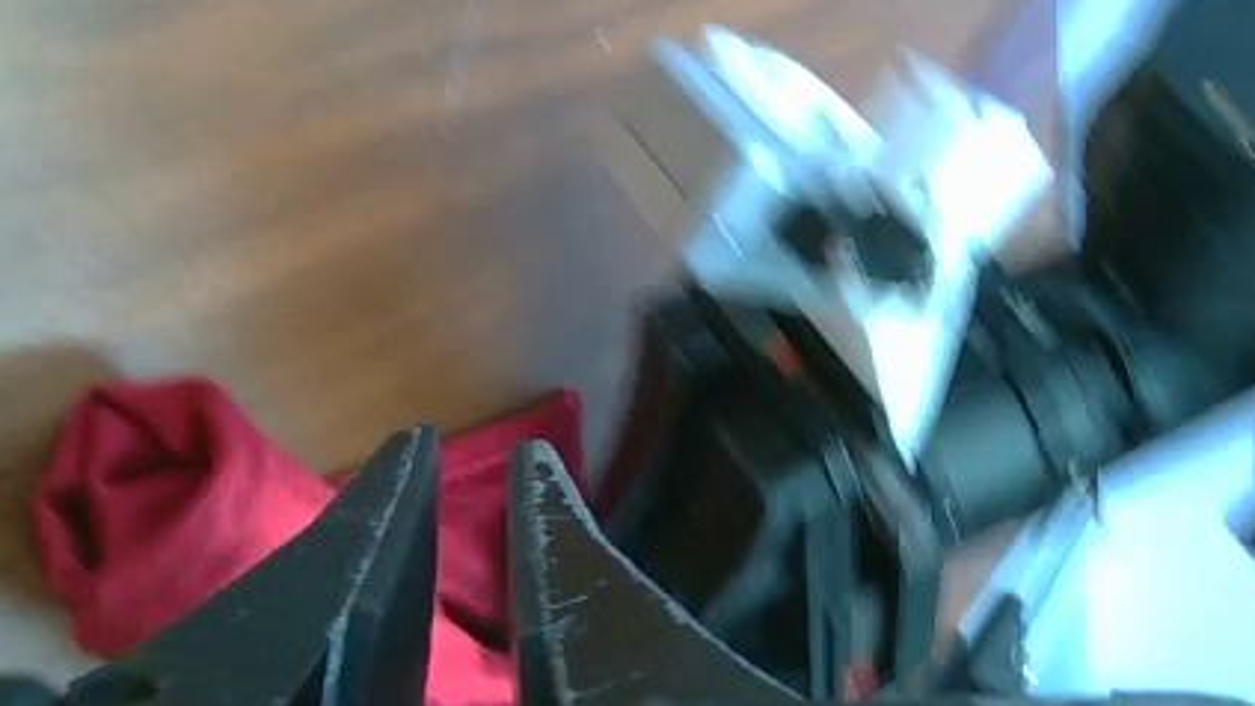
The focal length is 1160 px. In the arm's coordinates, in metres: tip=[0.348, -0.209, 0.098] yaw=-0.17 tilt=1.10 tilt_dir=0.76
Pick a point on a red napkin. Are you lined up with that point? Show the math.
Red napkin: at (164, 496)
Going straight down, the gripper lands at: (158, 403)
Error right in the picture: about -0.002 m
Error up in the picture: about -0.014 m
Picture right, in the arm's axes = (cos(yaw), sin(yaw)) = (cos(-0.17), sin(-0.17)) = (0.986, -0.169)
Picture up, in the arm's axes = (-sin(yaw), cos(yaw)) = (0.169, 0.986)
Move = error right * picture right + error up * picture up = -0.002 * (0.986, -0.169) + (-0.014) * (0.169, 0.986) = (-0.004, -0.013) m
Target = tip + move = (0.348, -0.209) + (-0.004, -0.013) = (0.344, -0.222) m
Distance to move = sqrt((-0.004)^2 + (-0.013)^2) = 0.014 m
Lined up (within 0.02 m)? 0.014 < 0.02, so yes
